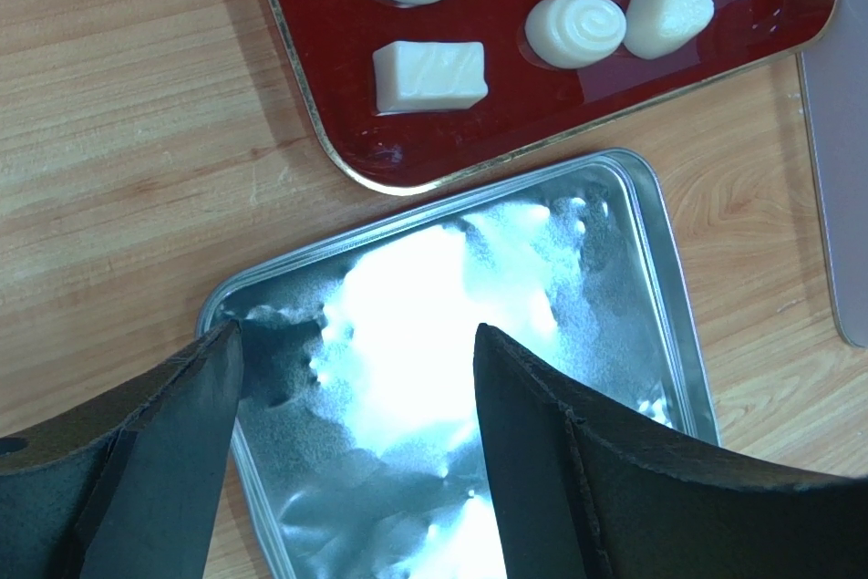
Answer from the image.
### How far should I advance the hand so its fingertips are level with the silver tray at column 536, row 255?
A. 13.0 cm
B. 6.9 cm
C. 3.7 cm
B. 6.9 cm

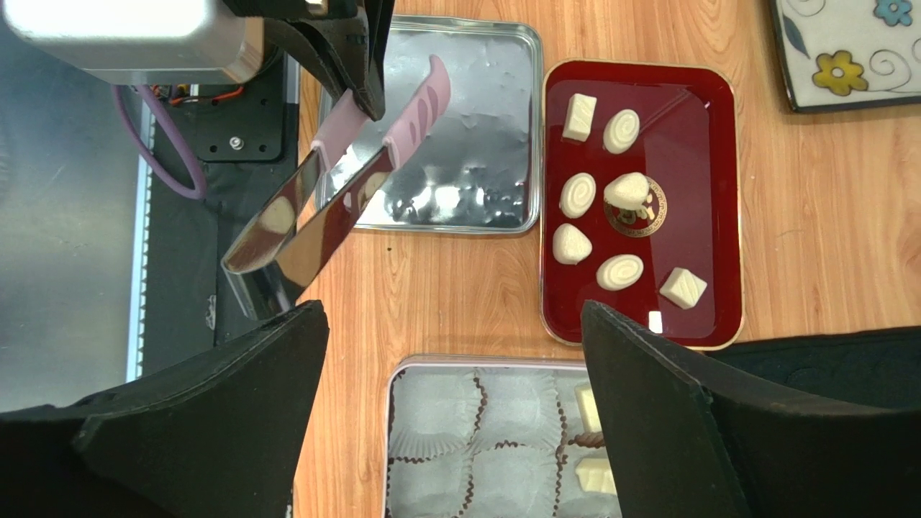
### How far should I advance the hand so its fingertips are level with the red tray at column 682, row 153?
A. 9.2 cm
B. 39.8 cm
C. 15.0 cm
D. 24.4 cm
D. 24.4 cm

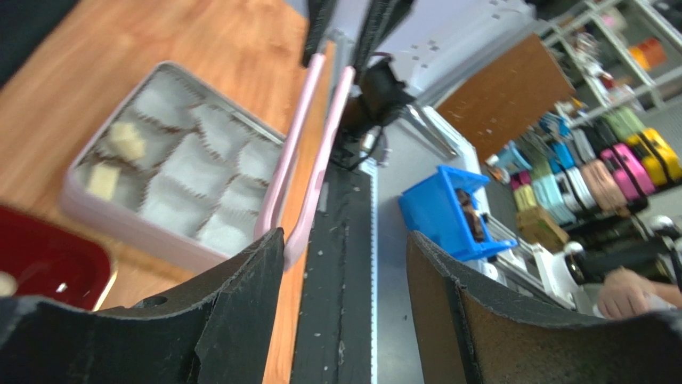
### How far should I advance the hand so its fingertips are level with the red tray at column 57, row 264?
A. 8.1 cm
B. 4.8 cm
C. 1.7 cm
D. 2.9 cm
B. 4.8 cm

